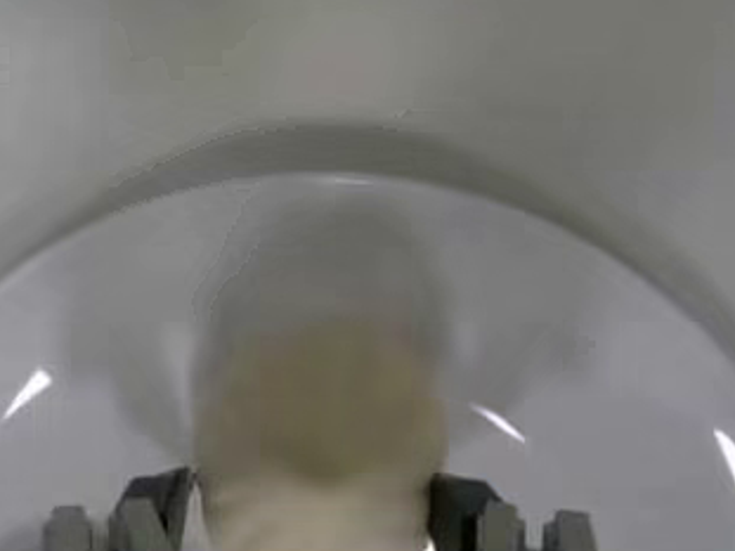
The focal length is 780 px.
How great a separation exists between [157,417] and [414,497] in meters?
0.082

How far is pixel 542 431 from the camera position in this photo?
0.249 meters

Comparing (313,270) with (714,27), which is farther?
(714,27)

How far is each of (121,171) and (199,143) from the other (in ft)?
0.090

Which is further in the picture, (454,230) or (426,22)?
(426,22)

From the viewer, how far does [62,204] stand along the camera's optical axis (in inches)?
9.61

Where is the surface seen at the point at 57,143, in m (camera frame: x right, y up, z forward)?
(-0.102, 0.044, 0.246)

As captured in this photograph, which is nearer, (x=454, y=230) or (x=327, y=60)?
(x=454, y=230)

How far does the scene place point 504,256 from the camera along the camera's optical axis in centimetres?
23.5

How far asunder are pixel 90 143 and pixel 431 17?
0.397ft

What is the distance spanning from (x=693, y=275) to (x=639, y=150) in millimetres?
45

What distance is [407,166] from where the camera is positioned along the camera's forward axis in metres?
0.261

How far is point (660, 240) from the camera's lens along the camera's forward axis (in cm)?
27.1

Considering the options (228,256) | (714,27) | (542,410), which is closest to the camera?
(228,256)

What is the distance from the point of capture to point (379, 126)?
26.1 centimetres

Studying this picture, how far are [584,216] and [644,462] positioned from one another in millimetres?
81

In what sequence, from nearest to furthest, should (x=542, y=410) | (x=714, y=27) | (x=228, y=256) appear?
1. (x=228, y=256)
2. (x=542, y=410)
3. (x=714, y=27)

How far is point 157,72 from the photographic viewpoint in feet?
0.829

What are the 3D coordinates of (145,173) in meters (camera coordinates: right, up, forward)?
(-0.073, 0.033, 0.249)

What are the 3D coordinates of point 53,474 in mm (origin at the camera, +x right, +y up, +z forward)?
(-97, -61, 226)

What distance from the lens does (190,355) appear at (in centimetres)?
23.3

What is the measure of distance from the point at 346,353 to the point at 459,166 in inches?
2.93

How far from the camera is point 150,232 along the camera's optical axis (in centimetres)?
21.9
